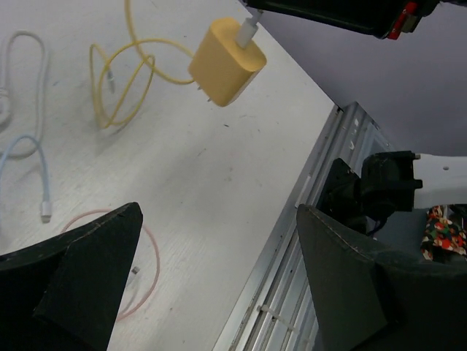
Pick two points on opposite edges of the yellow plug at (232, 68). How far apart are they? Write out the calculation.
Physical size ≈ 4.3 cm
Opposite edges: (203, 39), (248, 84)
Apparent size = √((248 − 203)² + (84 − 39)²) = 64 px
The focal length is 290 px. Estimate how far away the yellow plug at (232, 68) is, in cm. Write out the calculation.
Depth = focal length × physical size ÷ apparent size = 290 × 4.3 ÷ 64 = 19.5 cm
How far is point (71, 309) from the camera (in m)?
0.09
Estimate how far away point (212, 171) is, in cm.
41.0
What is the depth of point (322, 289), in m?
0.11
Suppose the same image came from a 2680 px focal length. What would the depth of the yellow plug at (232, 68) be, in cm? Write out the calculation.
Depth = focal length × physical size ÷ apparent size = 2680 × 4.3 ÷ 64 = 180.1 cm
